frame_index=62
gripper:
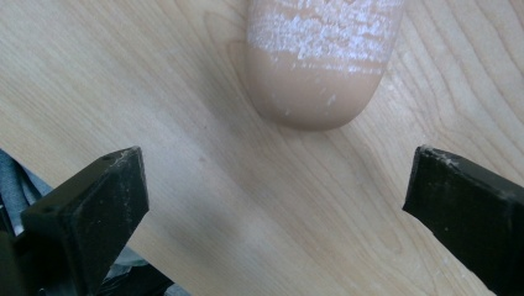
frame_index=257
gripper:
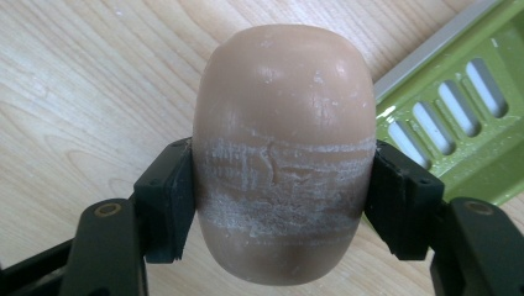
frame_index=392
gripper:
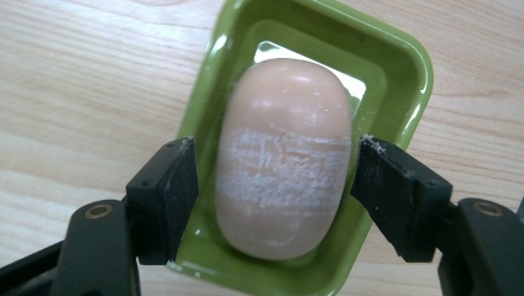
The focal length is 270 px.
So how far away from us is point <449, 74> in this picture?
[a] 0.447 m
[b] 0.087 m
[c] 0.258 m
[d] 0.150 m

[d] 0.150 m

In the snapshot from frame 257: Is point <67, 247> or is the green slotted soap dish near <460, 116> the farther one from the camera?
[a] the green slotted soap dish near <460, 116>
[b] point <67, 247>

[a] the green slotted soap dish near <460, 116>

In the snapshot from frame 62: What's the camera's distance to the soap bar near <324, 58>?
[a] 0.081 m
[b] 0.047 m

[a] 0.081 m

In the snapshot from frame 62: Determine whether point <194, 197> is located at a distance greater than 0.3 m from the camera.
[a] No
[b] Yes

[a] No

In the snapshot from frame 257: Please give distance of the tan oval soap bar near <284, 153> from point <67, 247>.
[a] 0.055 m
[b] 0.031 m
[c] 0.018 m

[a] 0.055 m

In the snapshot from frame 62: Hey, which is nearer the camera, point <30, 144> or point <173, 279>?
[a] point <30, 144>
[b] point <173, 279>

[a] point <30, 144>

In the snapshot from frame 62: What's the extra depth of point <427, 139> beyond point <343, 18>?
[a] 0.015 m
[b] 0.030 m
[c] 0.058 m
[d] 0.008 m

[c] 0.058 m

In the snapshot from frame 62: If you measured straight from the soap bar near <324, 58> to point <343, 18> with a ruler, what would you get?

0.012 m

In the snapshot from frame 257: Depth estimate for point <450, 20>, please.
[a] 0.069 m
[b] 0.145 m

[b] 0.145 m

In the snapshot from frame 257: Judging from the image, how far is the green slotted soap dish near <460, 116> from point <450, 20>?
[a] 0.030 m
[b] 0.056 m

[b] 0.056 m

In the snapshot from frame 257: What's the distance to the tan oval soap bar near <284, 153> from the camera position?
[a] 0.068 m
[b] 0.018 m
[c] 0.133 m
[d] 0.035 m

[a] 0.068 m

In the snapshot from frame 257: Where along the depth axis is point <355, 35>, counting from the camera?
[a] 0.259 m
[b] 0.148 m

[b] 0.148 m

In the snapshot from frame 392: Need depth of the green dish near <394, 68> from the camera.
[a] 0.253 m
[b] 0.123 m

[b] 0.123 m

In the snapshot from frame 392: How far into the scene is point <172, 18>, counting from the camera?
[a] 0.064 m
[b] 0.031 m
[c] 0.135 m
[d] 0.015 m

[c] 0.135 m

